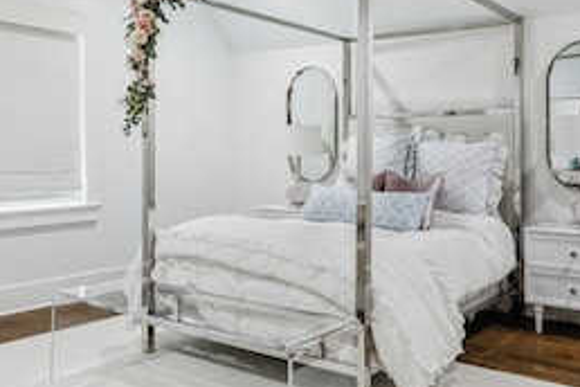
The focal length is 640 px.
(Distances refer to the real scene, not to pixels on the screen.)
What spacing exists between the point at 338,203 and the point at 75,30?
2.46 metres

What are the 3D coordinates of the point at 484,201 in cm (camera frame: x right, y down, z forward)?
(130, 5, 416)

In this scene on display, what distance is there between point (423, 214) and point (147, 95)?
174 cm

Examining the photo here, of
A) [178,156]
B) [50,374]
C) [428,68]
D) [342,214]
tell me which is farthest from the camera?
[178,156]

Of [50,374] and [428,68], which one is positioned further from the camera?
[428,68]

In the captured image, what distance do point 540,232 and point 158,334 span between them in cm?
244

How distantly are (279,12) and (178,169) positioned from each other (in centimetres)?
168

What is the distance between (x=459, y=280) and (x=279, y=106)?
9.69 ft

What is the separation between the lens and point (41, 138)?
4788 millimetres

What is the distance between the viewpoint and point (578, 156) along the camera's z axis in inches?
151

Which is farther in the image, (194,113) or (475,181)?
(194,113)

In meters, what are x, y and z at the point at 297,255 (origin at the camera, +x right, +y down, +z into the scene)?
(0.05, 0.29, 3.08)

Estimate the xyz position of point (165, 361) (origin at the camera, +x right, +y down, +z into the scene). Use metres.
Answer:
(-0.67, 0.91, 3.61)

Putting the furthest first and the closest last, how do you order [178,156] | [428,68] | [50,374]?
[178,156] → [428,68] → [50,374]

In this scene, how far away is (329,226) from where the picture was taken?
3512 millimetres

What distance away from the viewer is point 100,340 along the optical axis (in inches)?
157

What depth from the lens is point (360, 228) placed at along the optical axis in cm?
278

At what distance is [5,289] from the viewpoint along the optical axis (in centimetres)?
465

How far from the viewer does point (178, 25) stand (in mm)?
5713

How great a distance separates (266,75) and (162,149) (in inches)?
46.4

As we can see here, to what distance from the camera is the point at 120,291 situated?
135 inches

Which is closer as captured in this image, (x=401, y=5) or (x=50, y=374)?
(x=50, y=374)

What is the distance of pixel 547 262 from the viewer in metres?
3.87
